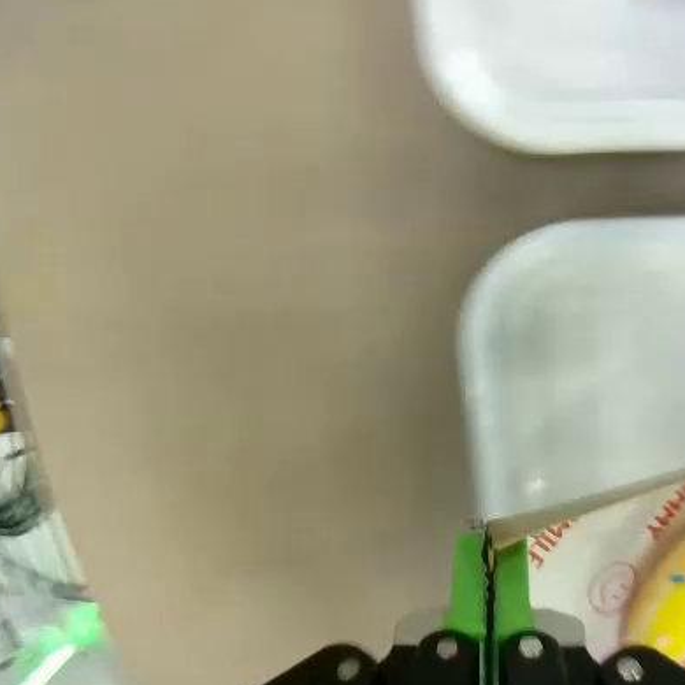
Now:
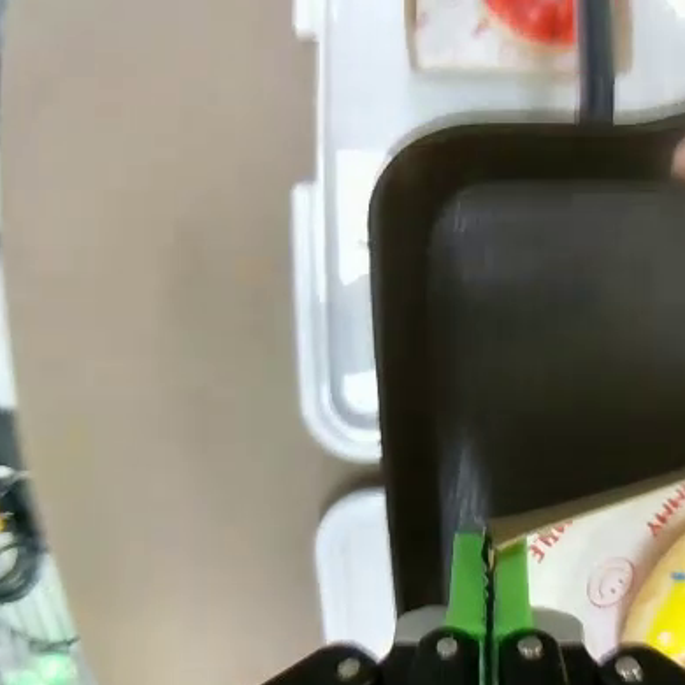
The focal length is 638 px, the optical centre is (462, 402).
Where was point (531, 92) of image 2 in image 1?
out of view
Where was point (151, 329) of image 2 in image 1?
[173, 8]
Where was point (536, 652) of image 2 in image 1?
on the gripper
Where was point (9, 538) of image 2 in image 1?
[12, 442]
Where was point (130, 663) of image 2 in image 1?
[150, 599]
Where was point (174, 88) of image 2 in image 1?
out of view
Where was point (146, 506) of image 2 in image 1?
[159, 314]
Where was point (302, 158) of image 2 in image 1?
out of view
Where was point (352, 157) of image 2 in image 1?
out of view
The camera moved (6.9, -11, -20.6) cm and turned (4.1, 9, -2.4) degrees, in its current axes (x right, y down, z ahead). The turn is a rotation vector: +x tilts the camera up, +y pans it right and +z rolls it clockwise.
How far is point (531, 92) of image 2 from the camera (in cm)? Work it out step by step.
In image 1: out of view, so can't triangulate
Depth ≈ 38.2 cm
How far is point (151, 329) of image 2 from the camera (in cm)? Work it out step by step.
In image 1: (173, 8)
Lens distortion: too large to triangulate
Depth ≈ 41.6 cm
